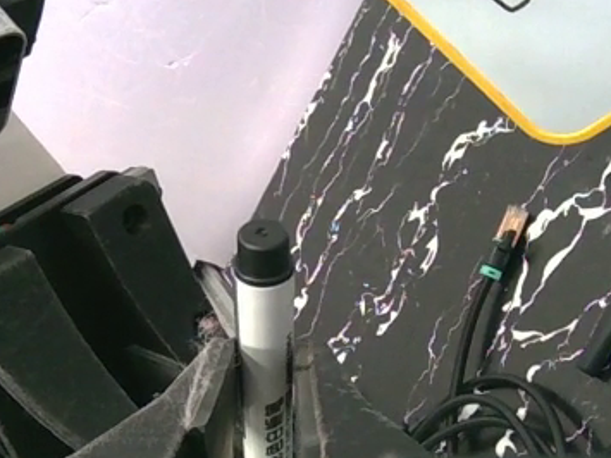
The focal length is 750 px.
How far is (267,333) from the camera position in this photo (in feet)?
0.430

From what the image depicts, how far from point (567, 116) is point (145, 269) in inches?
10.87

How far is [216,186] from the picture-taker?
30.28 inches

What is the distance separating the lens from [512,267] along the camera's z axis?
1.401 feet

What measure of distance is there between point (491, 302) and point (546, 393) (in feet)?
0.231

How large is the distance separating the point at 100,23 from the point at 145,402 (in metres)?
0.559

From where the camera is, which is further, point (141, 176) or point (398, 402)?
point (398, 402)

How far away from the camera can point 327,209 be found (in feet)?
2.053

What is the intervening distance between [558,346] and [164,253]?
25.7cm

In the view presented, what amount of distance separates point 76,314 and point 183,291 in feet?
0.088

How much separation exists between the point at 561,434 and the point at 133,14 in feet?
1.727

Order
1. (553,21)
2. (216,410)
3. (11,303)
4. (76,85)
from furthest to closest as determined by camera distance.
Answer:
(76,85) → (553,21) → (11,303) → (216,410)

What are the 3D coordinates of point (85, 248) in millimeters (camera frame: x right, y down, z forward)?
(-54, 5, 182)

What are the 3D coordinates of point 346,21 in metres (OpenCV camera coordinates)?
(0.039, -0.199, 0.730)

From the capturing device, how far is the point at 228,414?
114 millimetres

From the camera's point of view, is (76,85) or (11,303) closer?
(11,303)

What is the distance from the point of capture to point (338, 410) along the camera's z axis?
9.9 centimetres

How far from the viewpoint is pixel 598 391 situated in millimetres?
350

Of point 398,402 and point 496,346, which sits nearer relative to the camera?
point 496,346

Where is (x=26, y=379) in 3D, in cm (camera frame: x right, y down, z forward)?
(-6.0, 3.3, 15.9)

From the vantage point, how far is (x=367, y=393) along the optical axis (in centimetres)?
49.3

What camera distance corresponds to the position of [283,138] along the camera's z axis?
0.757 m

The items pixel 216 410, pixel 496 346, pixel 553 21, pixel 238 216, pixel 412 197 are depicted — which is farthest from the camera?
pixel 238 216
